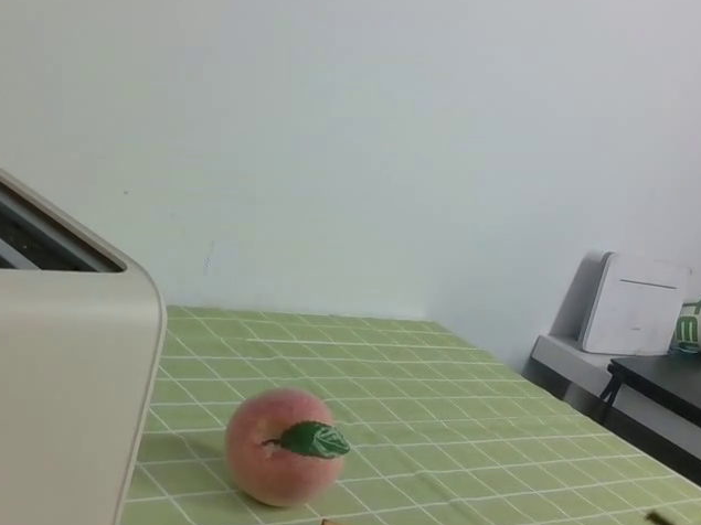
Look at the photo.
What's the actual width across the peach in inches? Answer in JSON.
Answer:
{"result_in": 2.8}
How far does the camera sit from the peach in inches? Answer in JSON.
Answer:
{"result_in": 24.6}
